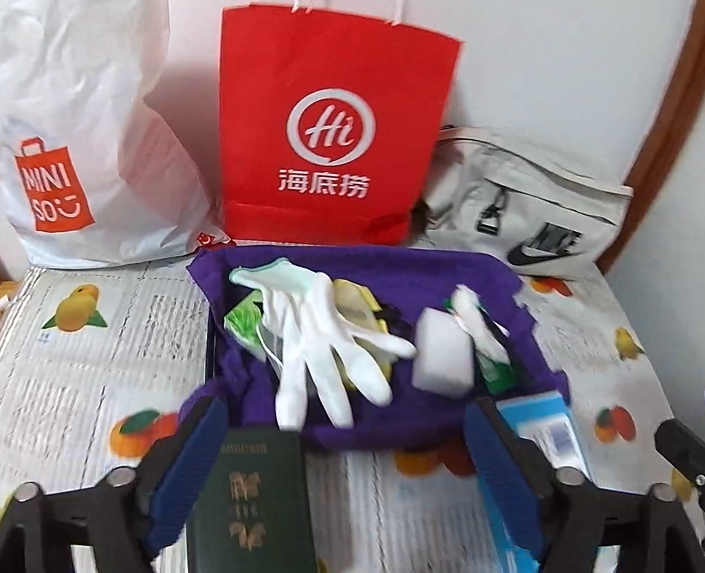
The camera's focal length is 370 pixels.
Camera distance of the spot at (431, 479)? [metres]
Roughly 0.27 m.
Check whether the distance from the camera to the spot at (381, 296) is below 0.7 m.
Yes
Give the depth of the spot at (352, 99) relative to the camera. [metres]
Its depth is about 0.32 m.
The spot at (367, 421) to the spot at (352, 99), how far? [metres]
Roughly 0.30 m in a straight line.
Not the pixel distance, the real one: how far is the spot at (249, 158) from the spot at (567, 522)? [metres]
About 0.39 m, straight-line.
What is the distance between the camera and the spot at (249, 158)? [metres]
0.36 m, roughly.
